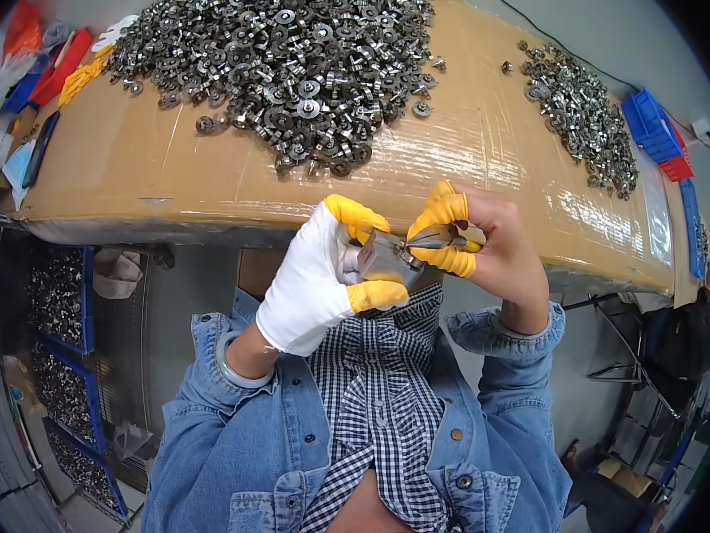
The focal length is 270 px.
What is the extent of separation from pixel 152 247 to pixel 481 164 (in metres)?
1.045

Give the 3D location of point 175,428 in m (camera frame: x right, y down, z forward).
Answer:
(-0.187, 0.173, 0.206)

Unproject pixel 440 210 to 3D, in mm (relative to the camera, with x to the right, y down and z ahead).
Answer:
(59, -39, 180)

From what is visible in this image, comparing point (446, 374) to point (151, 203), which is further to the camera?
point (446, 374)

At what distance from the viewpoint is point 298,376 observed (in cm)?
29.4

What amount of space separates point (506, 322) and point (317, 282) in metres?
0.203

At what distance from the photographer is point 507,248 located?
6.71 inches

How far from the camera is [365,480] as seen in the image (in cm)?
17.4

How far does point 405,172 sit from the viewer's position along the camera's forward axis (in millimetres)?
276

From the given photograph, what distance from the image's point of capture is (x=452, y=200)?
175 mm

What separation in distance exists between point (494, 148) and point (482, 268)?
19.8 cm

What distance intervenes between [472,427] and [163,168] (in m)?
0.447

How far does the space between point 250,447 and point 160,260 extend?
0.909m

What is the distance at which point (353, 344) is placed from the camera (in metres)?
0.390

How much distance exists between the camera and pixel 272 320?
0.655ft

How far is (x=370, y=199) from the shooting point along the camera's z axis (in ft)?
0.886

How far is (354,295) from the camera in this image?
0.191 m

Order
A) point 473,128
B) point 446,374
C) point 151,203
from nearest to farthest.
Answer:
point 151,203, point 473,128, point 446,374

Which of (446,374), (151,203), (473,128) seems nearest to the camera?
(151,203)

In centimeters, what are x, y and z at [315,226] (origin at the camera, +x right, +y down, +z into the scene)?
(-2.8, -2.9, 19.6)

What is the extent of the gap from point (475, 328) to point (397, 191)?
0.626ft
